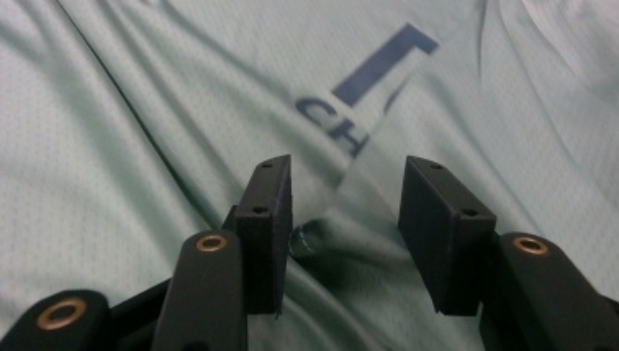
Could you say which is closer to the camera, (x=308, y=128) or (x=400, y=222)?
(x=400, y=222)

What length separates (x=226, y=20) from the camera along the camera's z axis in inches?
5.90

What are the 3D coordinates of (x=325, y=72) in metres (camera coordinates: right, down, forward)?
(0.006, -0.041, 0.143)

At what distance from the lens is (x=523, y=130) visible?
0.473 feet

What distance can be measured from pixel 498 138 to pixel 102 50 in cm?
15.6

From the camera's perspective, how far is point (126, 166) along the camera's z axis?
116 mm

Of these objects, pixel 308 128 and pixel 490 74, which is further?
pixel 490 74

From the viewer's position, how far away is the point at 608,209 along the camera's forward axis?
5.24 inches

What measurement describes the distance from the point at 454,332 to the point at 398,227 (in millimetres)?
29

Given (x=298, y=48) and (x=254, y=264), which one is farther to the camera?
(x=298, y=48)

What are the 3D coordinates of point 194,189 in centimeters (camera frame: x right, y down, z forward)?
(-3.7, 0.4, 11.6)

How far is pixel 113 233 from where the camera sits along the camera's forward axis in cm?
10.7

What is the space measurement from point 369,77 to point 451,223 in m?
0.090

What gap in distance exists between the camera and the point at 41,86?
0.406 feet

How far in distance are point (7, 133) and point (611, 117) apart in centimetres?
23.5

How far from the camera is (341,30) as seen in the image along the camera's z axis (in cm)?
15.5

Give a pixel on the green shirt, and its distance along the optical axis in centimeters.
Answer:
(169,79), 13.1 centimeters

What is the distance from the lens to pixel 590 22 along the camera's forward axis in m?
0.178
